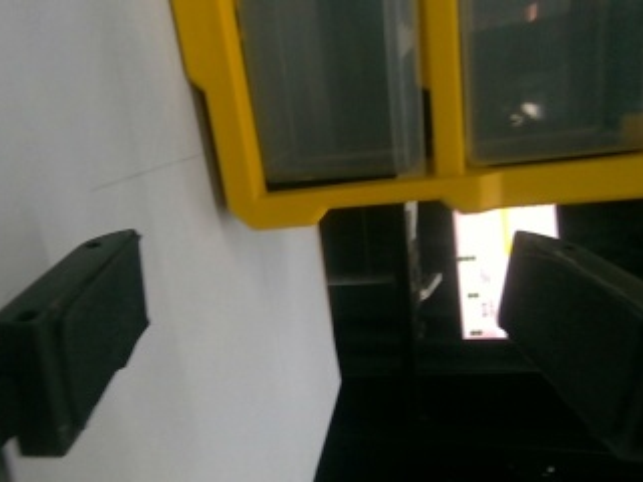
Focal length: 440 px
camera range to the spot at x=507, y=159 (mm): 194
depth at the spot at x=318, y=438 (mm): 379
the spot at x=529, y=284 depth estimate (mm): 95
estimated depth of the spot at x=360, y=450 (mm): 1154
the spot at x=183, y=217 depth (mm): 189
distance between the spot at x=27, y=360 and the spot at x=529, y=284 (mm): 93
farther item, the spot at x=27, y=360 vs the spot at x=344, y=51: spot at x=344, y=51
